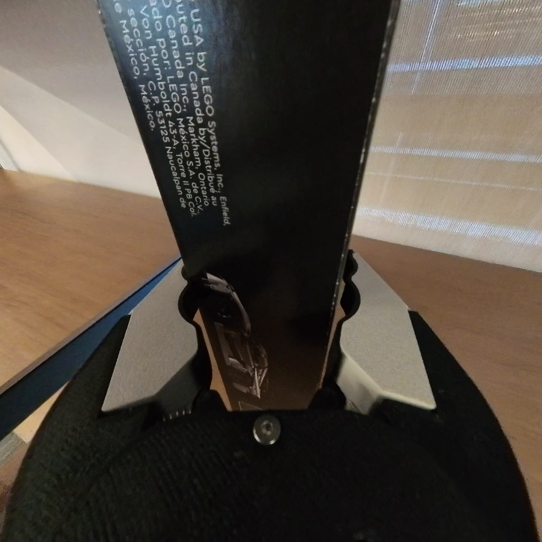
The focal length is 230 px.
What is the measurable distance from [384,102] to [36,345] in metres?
0.627

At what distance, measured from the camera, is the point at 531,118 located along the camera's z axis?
32.1cm

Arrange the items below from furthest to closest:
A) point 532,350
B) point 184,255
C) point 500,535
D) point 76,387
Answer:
point 532,350
point 184,255
point 76,387
point 500,535

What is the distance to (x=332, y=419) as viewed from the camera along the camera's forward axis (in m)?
0.052

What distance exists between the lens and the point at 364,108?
46 mm

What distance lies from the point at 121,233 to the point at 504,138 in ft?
2.421

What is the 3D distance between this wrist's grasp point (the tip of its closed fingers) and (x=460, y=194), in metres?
0.438

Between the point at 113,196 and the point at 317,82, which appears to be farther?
the point at 113,196

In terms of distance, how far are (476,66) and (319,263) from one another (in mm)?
460

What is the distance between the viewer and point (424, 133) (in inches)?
14.85

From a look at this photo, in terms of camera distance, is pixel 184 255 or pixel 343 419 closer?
pixel 343 419

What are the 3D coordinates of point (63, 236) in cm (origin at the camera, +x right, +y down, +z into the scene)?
(-48.2, -8.0, 52.8)

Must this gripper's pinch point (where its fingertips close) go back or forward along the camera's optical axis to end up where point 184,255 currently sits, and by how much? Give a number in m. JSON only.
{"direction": "back", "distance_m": 0.061}

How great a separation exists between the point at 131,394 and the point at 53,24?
0.925 meters

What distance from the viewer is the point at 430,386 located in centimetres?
6.2

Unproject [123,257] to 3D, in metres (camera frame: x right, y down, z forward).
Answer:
(-0.296, -0.027, 0.457)

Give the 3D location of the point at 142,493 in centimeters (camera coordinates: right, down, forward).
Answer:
(-2.3, 4.1, 4.1)

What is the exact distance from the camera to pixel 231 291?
9.5 centimetres

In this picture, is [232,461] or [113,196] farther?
[113,196]

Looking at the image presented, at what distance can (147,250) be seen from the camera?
18.73 inches

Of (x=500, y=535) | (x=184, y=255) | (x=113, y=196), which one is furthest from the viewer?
(x=113, y=196)

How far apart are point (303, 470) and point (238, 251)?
0.061 metres

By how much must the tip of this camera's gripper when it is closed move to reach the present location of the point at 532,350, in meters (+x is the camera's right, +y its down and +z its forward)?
(0.328, 0.112, 0.131)

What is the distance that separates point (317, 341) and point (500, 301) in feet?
1.381

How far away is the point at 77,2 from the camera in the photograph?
48.7 cm

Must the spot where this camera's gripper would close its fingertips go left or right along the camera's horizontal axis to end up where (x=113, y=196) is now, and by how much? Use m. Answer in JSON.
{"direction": "left", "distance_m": 0.501}

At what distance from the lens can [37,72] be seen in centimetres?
65.4
